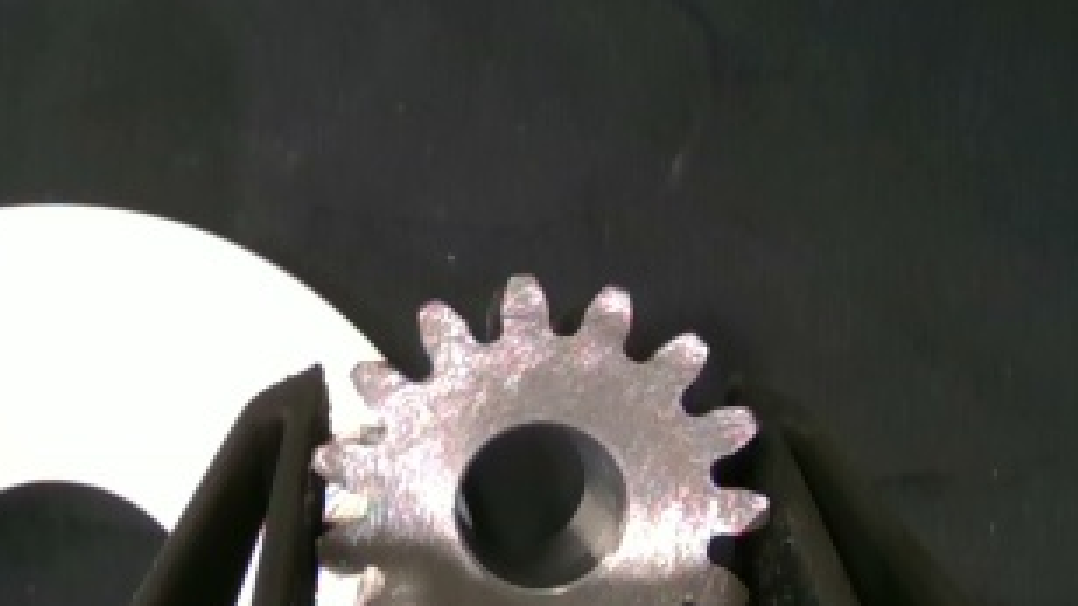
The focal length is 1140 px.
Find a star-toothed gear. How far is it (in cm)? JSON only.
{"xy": [502, 576], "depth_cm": 10.5}
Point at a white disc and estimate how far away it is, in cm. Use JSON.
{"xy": [103, 327], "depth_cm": 18.0}
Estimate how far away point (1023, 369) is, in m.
0.186
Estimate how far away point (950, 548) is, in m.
0.187
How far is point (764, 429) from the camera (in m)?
0.108
